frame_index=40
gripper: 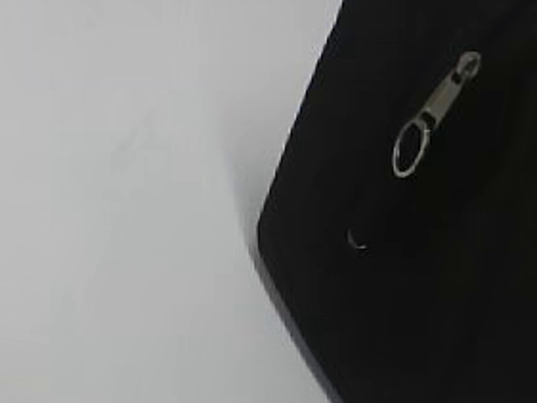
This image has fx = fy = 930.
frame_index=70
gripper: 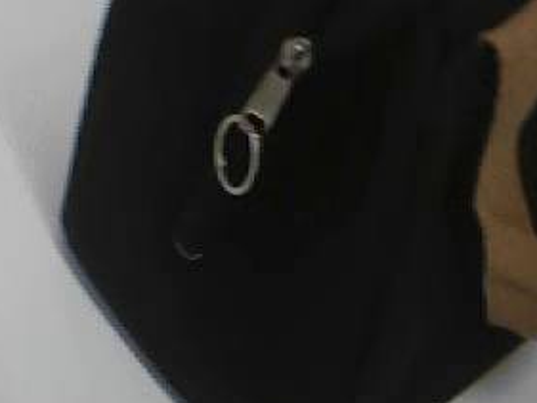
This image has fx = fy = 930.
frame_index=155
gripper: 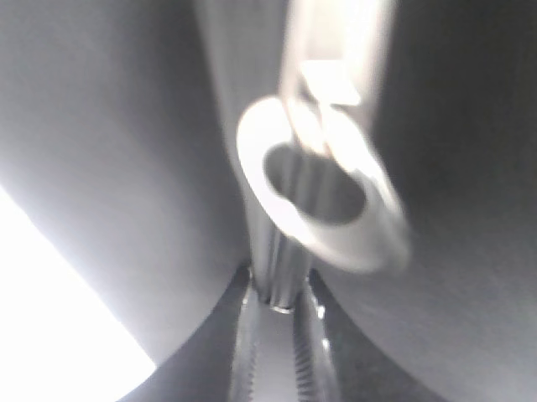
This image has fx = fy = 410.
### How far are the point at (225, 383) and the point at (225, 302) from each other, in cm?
2.9

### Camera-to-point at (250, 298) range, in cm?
9.7

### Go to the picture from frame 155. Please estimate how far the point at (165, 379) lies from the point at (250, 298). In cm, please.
3.2

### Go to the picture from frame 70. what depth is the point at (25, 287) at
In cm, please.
37.7

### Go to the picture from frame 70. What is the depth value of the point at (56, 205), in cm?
40.5

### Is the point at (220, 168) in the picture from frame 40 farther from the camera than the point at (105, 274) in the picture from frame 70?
yes

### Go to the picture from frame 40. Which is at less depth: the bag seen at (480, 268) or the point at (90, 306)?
bag seen at (480, 268)

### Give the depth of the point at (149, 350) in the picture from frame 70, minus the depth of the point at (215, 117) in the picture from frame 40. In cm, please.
-20.8

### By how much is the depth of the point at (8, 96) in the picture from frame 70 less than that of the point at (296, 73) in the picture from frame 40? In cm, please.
17.3

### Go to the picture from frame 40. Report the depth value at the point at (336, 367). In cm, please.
42.2

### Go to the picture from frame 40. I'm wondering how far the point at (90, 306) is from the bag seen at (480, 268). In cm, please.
20.2

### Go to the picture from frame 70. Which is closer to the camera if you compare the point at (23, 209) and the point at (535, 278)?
point at (535, 278)

